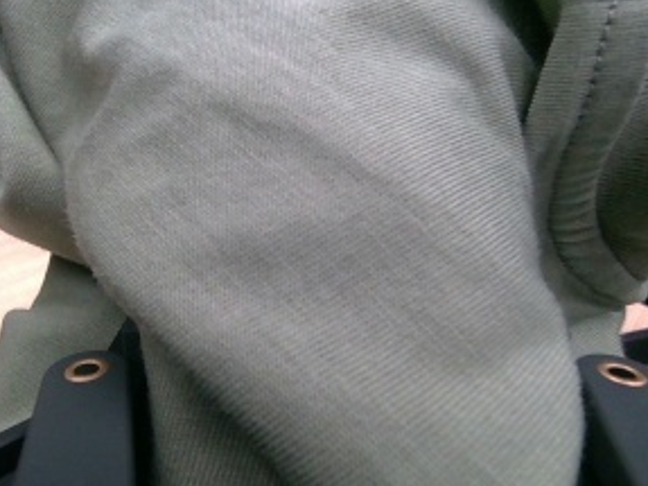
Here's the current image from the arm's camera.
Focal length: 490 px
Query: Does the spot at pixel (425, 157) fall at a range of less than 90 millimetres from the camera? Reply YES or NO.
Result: YES
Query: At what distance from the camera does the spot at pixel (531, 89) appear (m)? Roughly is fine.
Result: Around 0.08 metres
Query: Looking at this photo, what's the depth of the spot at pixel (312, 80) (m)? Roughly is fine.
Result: Around 0.06 metres
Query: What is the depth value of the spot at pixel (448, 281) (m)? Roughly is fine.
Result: Around 0.06 metres
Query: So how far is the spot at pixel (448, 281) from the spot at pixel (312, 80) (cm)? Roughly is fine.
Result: Around 3 centimetres
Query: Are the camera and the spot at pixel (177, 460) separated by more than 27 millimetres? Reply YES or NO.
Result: YES
